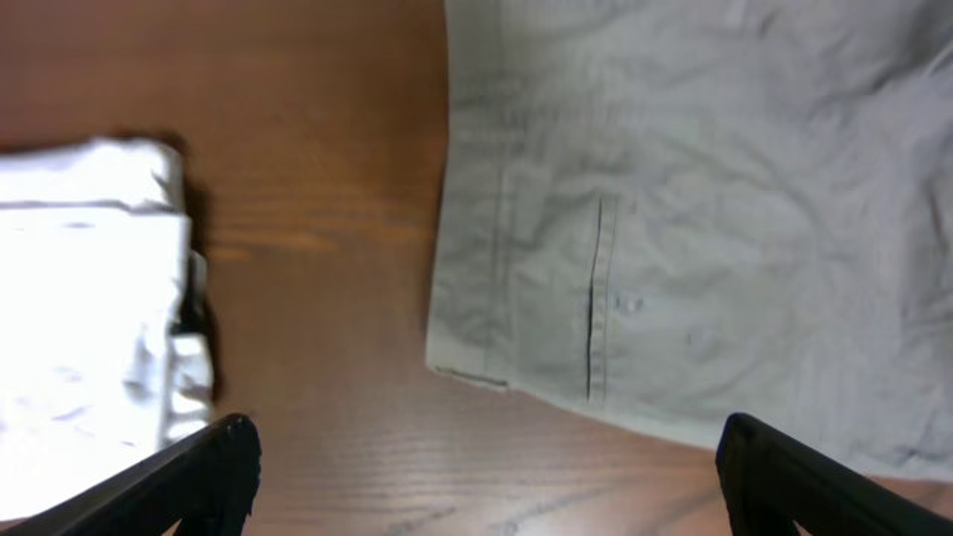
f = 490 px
Along the gripper's pointing direction, the khaki-grey garment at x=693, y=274 lies ahead of the fingertips by 0.231 m.
Along the gripper's pointing direction, the white cloth at x=104, y=378 lies ahead of the fingertips by 0.144 m.
Seen from the wrist camera, the khaki-grey garment is offset from the fingertips by 0.150 m right.
The TCP must translate sideways to align with the white cloth at x=104, y=378, by 0.211 m left.
